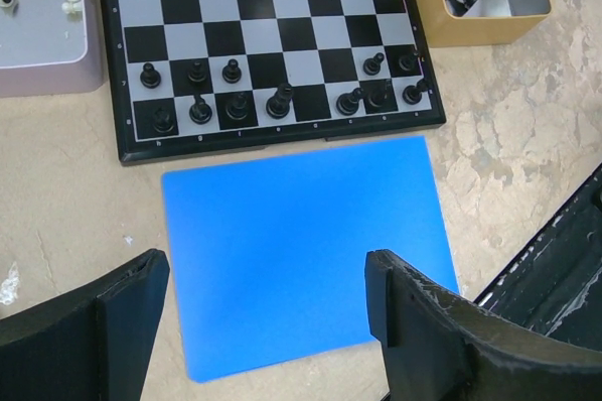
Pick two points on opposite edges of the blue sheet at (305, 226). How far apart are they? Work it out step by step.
Real span ~ 15.7 cm
Edges: (295, 155), (325, 351)
Span in the image = sqrt((325 - 295)**2 + (351 - 155)**2) = 198 px
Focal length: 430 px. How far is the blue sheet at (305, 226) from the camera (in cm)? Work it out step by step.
Depth = focal length * real span / span in the image = 430 * 15.7 / 198 = 34.1 cm
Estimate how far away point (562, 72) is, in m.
0.45
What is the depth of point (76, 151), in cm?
33.2
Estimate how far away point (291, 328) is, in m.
0.34
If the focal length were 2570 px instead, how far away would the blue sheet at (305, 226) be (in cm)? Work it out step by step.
Depth = focal length * real span / span in the image = 2570 * 15.7 / 198 = 203.8 cm
